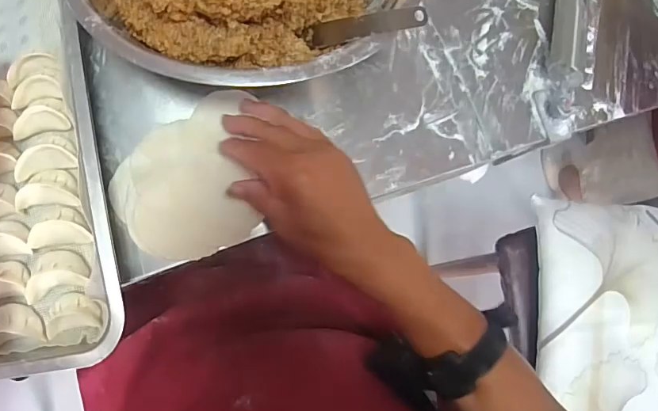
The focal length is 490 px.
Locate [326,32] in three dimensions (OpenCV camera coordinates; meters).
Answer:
(0.004, -0.135, 0.369)

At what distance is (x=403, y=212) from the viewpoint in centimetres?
105.5

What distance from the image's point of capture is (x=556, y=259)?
1.862 ft

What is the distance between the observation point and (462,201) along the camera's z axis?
106.3 centimetres

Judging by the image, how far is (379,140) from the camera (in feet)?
1.362

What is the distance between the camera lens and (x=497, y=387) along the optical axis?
0.305 metres

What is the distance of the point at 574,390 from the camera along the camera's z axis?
53.3cm

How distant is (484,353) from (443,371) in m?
0.032

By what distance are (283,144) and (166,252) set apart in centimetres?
12.7

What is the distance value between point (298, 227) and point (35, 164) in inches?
8.59

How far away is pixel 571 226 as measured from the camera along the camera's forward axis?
58.1cm

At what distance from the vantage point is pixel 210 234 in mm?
370

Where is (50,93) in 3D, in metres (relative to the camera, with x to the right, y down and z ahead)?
(-0.226, -0.105, 0.359)

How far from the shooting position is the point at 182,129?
38.0cm

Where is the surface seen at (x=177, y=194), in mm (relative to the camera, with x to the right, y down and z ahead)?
(-117, -10, 368)
